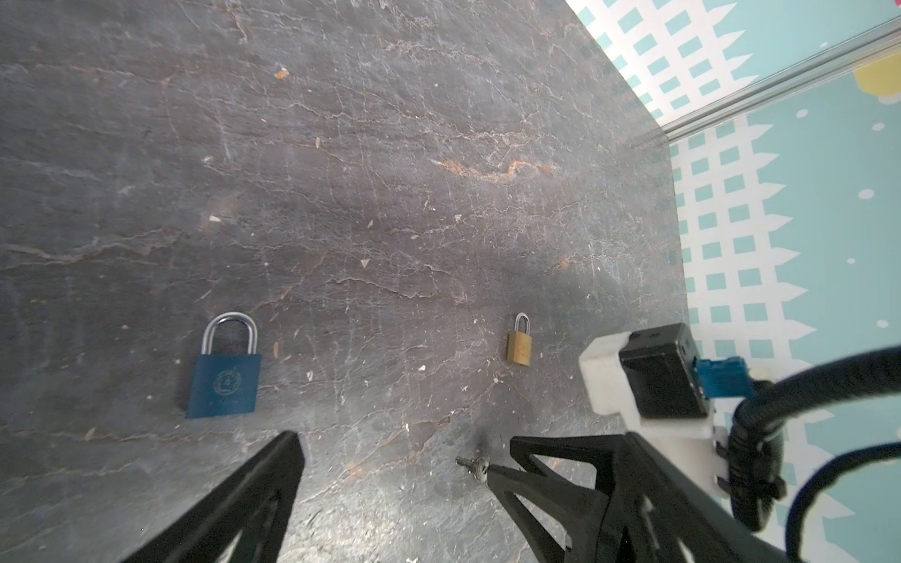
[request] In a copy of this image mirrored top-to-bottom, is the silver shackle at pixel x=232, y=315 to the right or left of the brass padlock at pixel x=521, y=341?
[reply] left
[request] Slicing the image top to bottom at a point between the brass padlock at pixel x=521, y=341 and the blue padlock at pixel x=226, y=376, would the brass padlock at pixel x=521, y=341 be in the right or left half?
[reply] right
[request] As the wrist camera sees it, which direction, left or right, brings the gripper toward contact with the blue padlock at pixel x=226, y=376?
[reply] left
